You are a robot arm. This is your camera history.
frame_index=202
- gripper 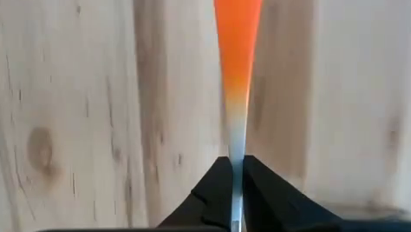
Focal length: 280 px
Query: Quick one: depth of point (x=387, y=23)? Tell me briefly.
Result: 4.9 inches or so.
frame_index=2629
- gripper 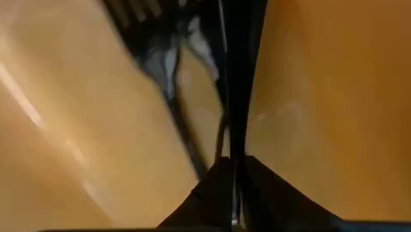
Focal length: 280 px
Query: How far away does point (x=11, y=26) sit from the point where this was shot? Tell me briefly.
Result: Approximately 5.3 inches.
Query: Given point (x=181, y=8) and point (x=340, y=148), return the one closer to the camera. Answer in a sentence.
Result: Point (x=181, y=8) is the nearer one.
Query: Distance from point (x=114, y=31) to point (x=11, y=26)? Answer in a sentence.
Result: I get 2.0 inches.
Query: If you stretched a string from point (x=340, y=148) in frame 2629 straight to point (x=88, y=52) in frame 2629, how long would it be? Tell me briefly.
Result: roughly 5.6 inches
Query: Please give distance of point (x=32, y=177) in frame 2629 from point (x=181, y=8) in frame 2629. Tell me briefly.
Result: Looks like 5.0 inches.
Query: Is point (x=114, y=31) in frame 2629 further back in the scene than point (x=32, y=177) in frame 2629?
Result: No.
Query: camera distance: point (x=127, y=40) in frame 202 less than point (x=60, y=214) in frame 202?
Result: Yes.
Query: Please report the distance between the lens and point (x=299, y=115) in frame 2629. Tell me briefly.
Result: Looks like 5.8 inches.
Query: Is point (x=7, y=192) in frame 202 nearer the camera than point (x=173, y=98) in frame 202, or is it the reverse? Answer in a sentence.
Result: Point (x=173, y=98) in frame 202 is nearer.
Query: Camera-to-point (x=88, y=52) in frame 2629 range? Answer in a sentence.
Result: The depth is 5.6 inches.
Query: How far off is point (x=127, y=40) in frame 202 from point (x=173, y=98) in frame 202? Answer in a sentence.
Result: It's about 1.5 inches.
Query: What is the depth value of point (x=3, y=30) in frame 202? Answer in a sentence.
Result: The camera is 6.3 inches from point (x=3, y=30) in frame 202.
